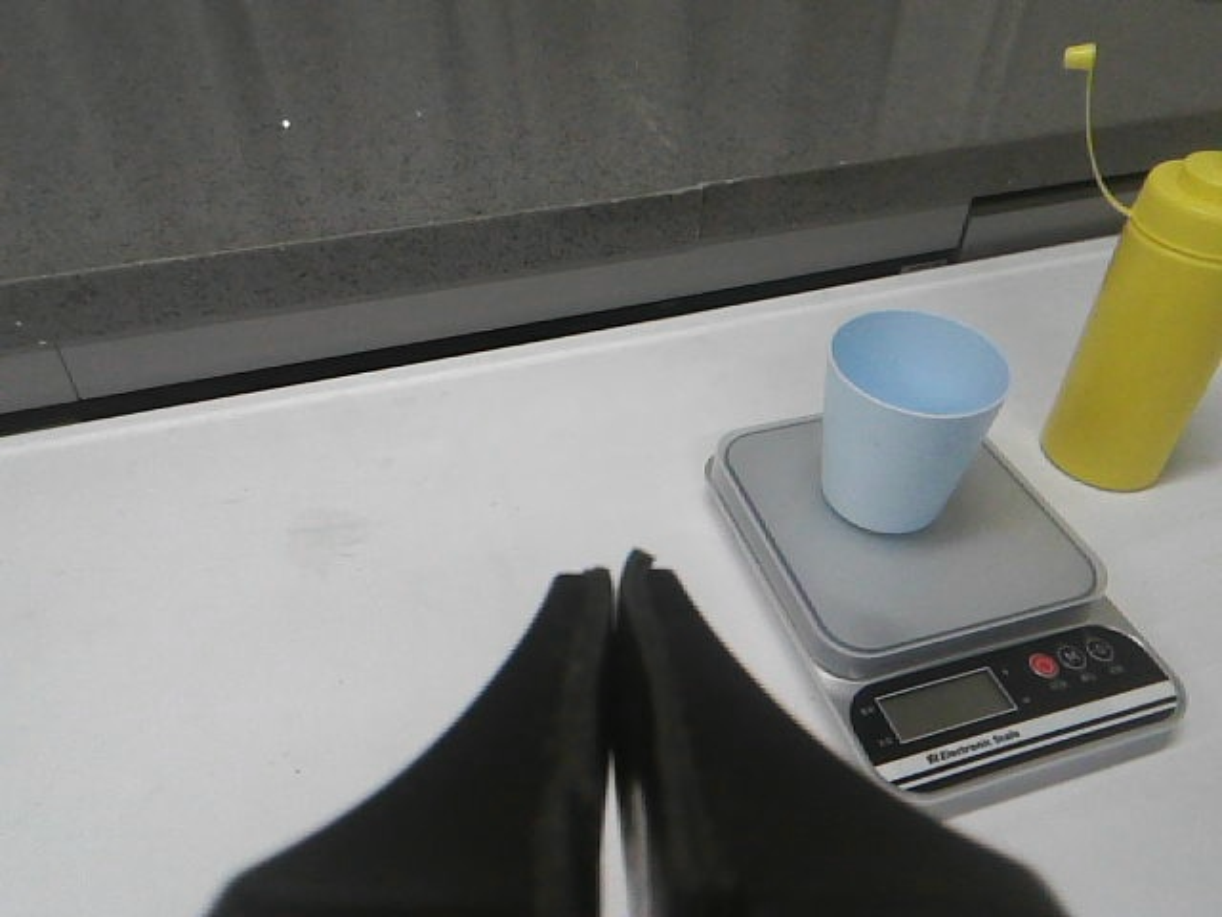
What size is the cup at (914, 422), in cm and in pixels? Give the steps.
True size ~ 9.9 cm
Endpoints: (906, 531), (922, 314)
Size in pixels = sqrt((922 - 906)**2 + (531 - 314)**2) = 218 px
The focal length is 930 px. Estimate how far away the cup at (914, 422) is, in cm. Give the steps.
Distance = focal length * true size / size in pixels = 930 * 9.9 / 218 = 42.2 cm
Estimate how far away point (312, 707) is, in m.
0.403
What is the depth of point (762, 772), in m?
0.073
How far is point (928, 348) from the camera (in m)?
0.428
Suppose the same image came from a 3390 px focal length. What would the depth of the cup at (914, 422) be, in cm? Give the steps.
Distance = focal length * true size / size in pixels = 3390 * 9.9 / 218 = 153.9 cm
